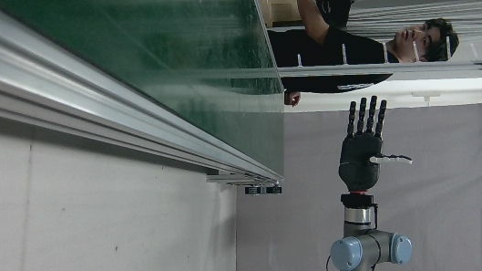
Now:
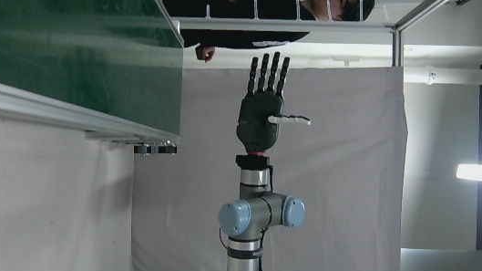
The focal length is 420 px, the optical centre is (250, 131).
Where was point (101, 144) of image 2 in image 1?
[216, 186]
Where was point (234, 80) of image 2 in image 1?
[328, 123]
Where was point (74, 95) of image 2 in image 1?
[246, 149]
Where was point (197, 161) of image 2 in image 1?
[295, 201]
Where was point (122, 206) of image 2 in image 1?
[229, 243]
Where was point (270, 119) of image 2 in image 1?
[371, 159]
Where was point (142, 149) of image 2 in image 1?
[252, 189]
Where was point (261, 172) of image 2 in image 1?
[364, 211]
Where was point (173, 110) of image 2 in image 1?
[281, 154]
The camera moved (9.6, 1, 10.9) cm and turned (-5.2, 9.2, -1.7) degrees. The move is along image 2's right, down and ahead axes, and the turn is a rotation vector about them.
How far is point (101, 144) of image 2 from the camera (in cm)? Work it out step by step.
In image 1: (216, 186)
Lens distortion: small
Corrected for the turn = (216, 186) rotated by (5.2, -9.2, 1.7) degrees = (146, 146)
Disparity in x = 146 − 101 = 45 px
Pixels from centre = 146 − 250 = -104 px
Depth = (focal length × move right − pixels from centre × move ahead) ÷ disparity = (420 × 9.6 − (-104) × 10.9) ÷ 45 = (4032 − (-1133.6)) ÷ 45 = 5165.6 ÷ 45 = 114.8 cm
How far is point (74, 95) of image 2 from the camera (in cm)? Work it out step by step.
In image 1: (246, 149)
Lens distortion: small
Corrected for the turn = (246, 149) rotated by (5.2, -9.2, 1.7) degrees = (178, 110)
Disparity in x = 178 − 74 = 104 px
Pixels from centre = 178 − 250 = -72 px
Depth = (focal length × move right − pixels from centre × move ahead) ÷ disparity = (420 × 9.6 − (-72) × 10.9) ÷ 104 = (4032 − (-784.8)) ÷ 104 = 4816.8 ÷ 104 = 46.3 cm
